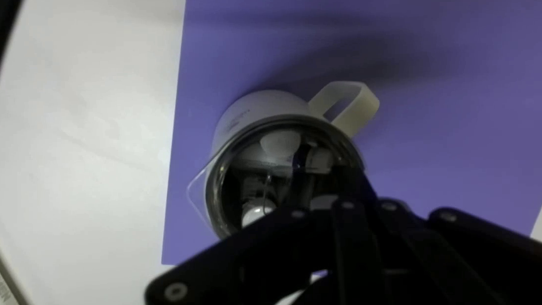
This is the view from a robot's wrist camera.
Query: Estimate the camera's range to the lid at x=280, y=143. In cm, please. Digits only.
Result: 18.6
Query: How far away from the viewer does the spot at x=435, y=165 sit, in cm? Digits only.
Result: 29.9
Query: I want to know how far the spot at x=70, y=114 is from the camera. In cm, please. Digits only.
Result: 25.8
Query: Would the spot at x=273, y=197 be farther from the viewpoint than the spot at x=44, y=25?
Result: No
